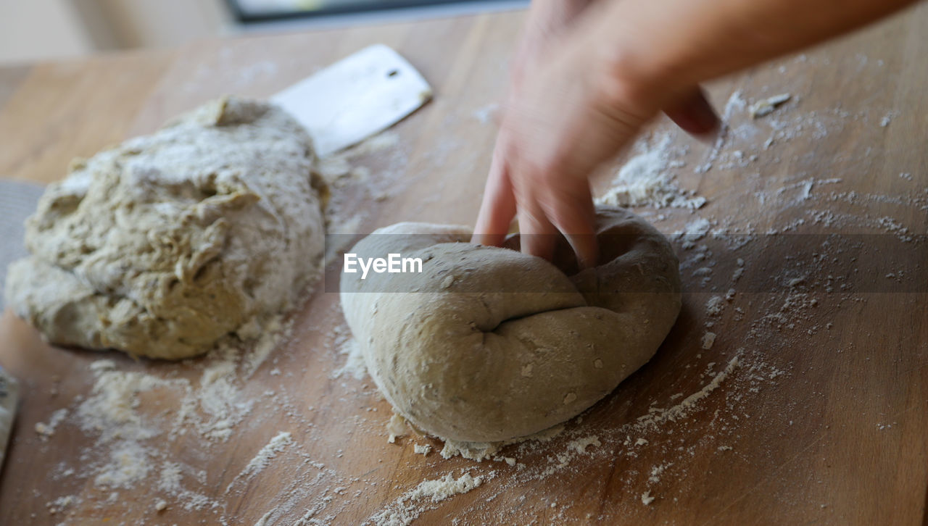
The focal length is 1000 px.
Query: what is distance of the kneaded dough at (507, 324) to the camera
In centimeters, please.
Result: 69.3 centimeters
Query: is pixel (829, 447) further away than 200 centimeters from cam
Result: nope
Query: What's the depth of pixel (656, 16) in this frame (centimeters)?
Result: 54.2 centimeters
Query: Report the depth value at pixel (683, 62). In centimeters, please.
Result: 54.1 centimeters
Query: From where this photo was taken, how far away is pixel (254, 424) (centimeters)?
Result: 77.8 centimeters
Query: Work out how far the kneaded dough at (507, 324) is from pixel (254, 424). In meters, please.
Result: 0.227 meters
